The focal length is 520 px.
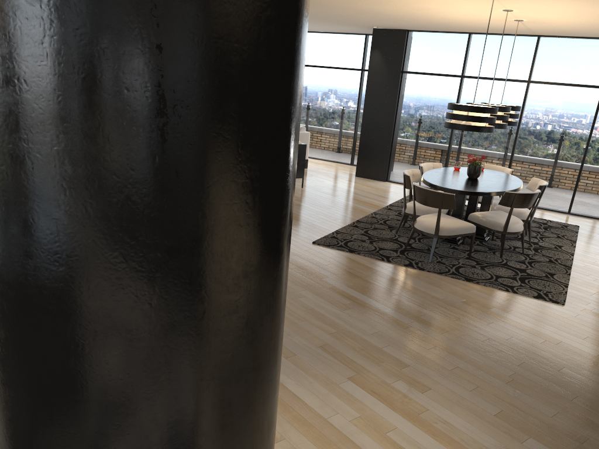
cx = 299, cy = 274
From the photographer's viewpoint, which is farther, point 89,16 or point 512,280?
point 512,280

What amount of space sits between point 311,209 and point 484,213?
2453 mm

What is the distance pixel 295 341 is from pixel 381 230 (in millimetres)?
3334

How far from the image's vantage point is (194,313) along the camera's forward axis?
3.65 feet

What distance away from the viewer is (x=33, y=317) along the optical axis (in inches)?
42.9

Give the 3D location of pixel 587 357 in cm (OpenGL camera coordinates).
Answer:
(220, -64, -396)

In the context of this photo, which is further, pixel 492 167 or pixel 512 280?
pixel 492 167

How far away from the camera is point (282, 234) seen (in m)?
1.20

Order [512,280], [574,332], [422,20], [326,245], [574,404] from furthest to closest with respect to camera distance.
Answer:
[422,20] → [326,245] → [512,280] → [574,332] → [574,404]

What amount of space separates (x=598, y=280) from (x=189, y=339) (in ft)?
18.8

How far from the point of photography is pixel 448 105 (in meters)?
5.68

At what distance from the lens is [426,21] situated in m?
7.79

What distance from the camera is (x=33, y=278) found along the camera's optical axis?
1.06 metres

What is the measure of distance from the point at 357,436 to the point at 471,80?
794 centimetres

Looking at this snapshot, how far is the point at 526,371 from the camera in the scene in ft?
12.1

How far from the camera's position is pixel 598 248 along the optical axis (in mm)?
6886

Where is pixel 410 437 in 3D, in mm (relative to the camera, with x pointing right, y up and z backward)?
(623, -915, -2887)

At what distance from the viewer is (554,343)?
163 inches

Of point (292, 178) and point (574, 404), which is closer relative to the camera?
point (292, 178)

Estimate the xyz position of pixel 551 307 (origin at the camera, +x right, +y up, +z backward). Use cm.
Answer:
(235, -32, -483)

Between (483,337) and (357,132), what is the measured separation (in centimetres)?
827

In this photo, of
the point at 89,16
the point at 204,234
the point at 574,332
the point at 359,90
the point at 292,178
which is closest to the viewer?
the point at 89,16

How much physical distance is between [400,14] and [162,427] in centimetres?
753
